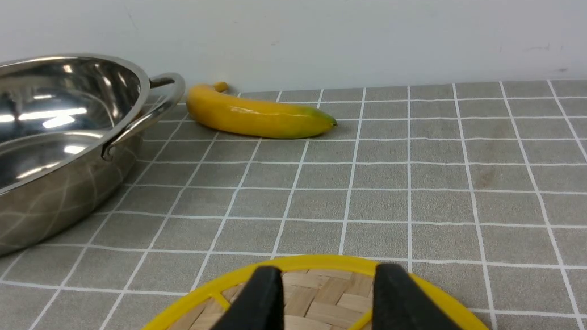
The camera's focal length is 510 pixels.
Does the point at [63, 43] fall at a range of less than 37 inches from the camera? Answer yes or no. yes
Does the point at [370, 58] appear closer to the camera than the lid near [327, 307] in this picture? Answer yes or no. no
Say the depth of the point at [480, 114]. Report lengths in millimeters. approximately 482 millimeters
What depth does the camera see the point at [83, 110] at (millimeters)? approximately 531 millimeters
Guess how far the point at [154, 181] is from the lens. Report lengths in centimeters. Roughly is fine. approximately 46 centimeters
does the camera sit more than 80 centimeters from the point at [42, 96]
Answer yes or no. no
